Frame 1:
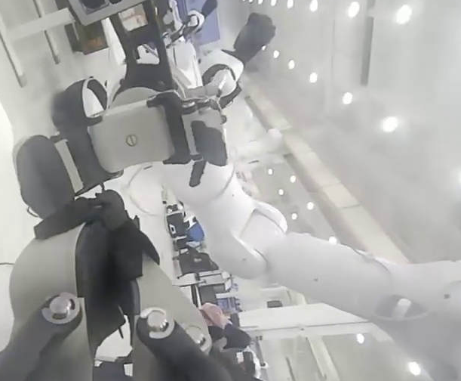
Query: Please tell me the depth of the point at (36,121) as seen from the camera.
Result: ~1.85 m.
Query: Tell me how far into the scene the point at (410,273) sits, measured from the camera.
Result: ~0.51 m.
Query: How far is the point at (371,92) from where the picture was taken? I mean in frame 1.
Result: ~5.95 m.
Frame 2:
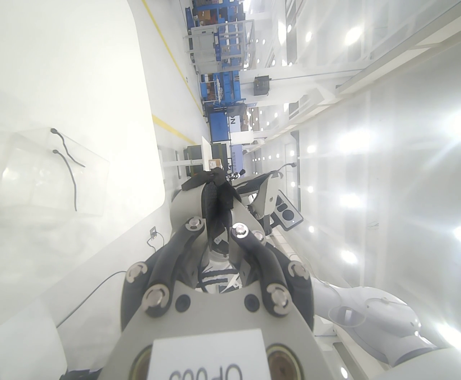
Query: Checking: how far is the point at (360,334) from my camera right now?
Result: ~0.37 m.
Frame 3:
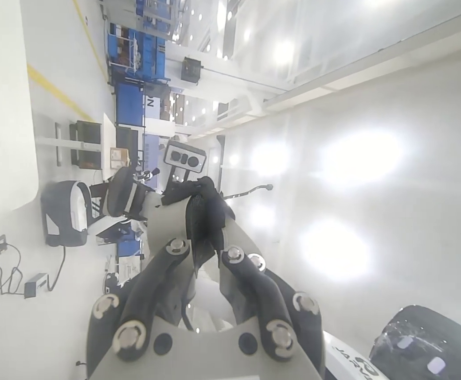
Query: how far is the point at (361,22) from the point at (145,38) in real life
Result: ~4.51 m.
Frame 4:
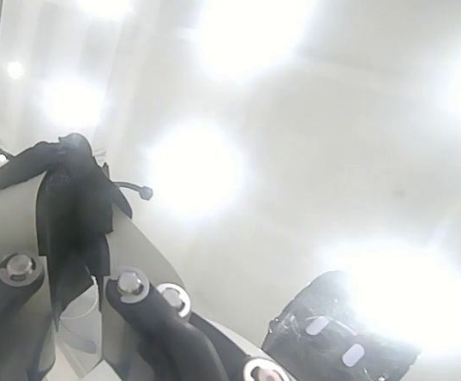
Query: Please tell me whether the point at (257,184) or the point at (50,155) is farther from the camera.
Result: The point at (257,184).
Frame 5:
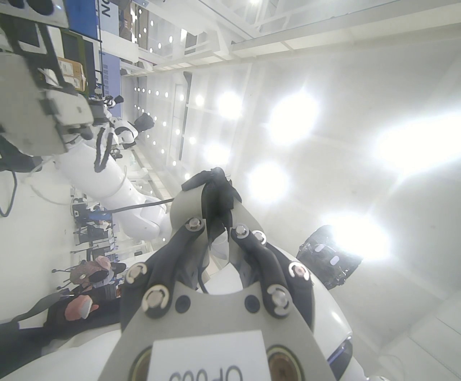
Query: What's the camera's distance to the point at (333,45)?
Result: ~3.47 m.
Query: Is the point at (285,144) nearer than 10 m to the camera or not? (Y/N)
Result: Y.
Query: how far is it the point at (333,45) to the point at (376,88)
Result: ~1.34 m.
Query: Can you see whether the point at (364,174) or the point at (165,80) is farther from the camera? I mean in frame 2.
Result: The point at (364,174).
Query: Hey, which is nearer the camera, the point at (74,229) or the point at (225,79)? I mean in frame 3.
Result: The point at (74,229).
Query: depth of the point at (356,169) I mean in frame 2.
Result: ~4.03 m.
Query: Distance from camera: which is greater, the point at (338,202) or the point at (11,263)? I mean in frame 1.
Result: The point at (338,202).
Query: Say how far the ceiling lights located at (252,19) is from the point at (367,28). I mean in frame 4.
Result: ~1.03 m.
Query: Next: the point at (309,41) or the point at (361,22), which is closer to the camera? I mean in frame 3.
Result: The point at (361,22).
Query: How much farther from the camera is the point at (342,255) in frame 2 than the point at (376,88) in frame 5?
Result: 1.22 m.
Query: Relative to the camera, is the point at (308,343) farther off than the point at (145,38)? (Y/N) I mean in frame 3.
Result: N.
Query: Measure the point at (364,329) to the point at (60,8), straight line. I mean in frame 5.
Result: ~5.59 m.
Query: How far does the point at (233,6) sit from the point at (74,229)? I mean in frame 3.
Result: ~6.61 m.
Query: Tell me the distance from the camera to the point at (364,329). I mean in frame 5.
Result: ~3.44 m.
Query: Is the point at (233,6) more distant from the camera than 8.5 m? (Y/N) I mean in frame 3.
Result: N.
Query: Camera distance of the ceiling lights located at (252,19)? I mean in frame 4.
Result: ~4.41 m.
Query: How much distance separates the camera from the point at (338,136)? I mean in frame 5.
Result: ~3.57 m.
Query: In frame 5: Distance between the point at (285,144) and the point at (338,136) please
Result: ~1.12 m.
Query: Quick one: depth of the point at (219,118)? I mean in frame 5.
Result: ~5.17 m.
